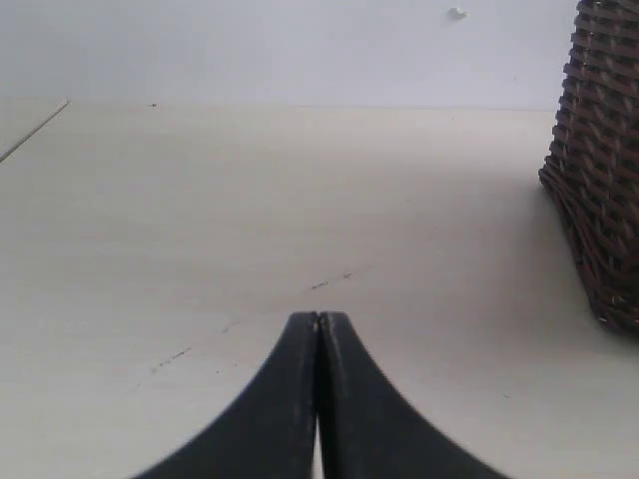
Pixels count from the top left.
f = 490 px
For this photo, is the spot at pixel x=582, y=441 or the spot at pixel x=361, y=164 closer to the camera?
spot at pixel x=582, y=441
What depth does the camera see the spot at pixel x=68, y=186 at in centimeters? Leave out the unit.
51.2
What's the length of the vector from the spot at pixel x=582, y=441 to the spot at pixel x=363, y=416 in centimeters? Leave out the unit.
25.9
